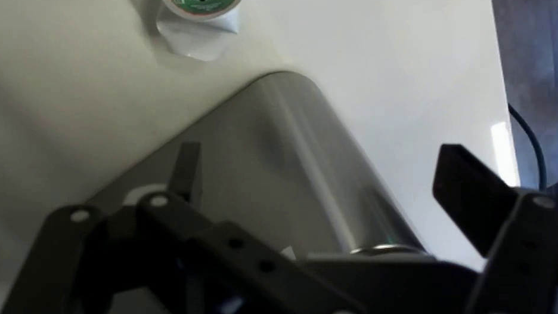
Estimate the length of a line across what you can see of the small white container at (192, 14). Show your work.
Actual span ≈ 4.9 cm
Endpoints: (159, 10), (237, 20)
Span in pixels = √((237 - 159)² + (20 - 10)²) = 79 px
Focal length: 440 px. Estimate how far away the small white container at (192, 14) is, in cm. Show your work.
Depth = focal length × actual span / span in pixels = 440 × 4.9 / 79 = 27.3 cm
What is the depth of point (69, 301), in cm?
8.1
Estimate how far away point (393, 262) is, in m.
0.10
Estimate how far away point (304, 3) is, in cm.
30.0
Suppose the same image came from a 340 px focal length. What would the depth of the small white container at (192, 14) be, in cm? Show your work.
Depth = focal length × actual span / span in pixels = 340 × 4.9 / 79 = 21.1 cm
